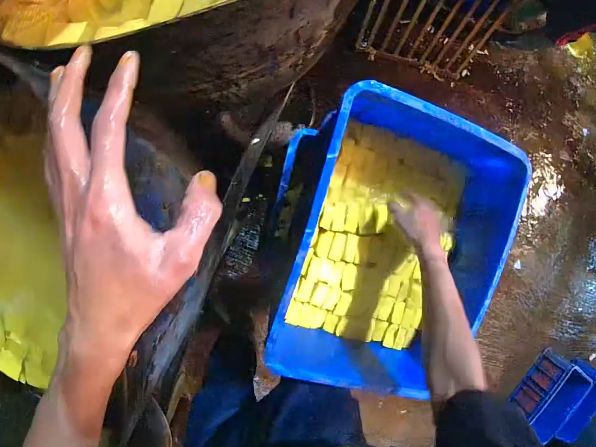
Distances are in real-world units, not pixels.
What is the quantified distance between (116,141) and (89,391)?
0.142m

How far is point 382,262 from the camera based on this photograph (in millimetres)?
658

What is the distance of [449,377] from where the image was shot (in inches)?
13.97

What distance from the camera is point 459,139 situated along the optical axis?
602 mm

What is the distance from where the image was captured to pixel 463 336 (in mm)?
378

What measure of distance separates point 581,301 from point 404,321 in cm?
154.3

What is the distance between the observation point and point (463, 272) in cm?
61.4

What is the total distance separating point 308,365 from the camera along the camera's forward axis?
0.545 metres

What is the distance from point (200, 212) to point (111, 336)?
8.6cm

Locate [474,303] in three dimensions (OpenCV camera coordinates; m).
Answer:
(0.335, 0.149, 0.560)

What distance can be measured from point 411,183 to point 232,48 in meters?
0.482

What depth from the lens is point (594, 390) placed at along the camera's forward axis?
114.1 centimetres

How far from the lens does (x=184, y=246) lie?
0.168 metres

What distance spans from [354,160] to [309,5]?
39.6 centimetres

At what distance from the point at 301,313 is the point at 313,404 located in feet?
0.622

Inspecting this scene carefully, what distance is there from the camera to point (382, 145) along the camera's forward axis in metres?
0.639

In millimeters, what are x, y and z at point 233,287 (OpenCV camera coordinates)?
(-238, 234, 1198)

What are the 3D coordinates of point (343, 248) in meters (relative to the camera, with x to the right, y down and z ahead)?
(0.089, 0.048, 0.651)
